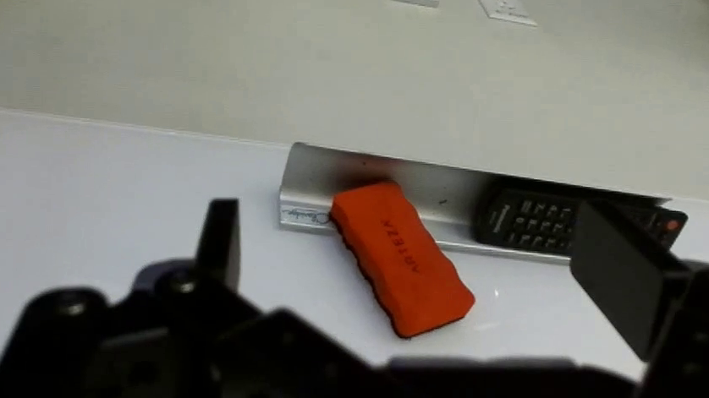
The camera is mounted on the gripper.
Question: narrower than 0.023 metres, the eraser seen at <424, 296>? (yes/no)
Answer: No

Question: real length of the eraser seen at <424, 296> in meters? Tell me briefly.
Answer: The span of the eraser seen at <424, 296> along its longest direction is 0.110 metres.

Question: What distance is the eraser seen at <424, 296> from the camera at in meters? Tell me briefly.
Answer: The eraser seen at <424, 296> sits 0.403 metres from the camera.

